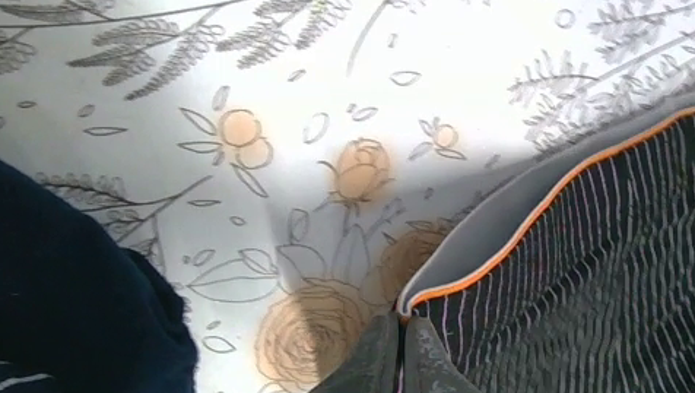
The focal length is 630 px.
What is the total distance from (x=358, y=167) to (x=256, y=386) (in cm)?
7.6

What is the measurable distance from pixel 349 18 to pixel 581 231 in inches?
4.46

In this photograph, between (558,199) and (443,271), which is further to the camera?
(558,199)

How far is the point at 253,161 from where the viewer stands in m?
0.179

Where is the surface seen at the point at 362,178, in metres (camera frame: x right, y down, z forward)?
(0.005, -0.005, 0.193)

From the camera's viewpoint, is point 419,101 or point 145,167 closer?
point 145,167

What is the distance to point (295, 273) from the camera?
0.193 m

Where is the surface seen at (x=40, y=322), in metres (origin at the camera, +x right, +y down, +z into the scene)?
(-0.065, 0.027, 0.139)

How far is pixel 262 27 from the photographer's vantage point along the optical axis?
171 mm

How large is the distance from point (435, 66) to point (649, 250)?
0.397ft

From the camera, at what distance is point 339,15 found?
0.177 m

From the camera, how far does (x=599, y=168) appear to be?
21.3cm

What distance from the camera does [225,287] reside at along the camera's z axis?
0.186m

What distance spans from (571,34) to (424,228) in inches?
3.15

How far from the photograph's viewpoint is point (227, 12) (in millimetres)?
167

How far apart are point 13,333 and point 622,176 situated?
0.193 metres

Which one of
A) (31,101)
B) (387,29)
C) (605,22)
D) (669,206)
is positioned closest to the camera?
(31,101)

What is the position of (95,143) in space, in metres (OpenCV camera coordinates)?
(-0.062, -0.013, 0.164)

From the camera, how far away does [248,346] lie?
0.637 ft

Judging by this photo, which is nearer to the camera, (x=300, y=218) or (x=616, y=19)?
(x=300, y=218)

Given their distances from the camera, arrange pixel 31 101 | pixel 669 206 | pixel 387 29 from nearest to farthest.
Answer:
1. pixel 31 101
2. pixel 387 29
3. pixel 669 206

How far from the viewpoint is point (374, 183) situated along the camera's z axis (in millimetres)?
194

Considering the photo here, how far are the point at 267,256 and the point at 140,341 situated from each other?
0.052 metres
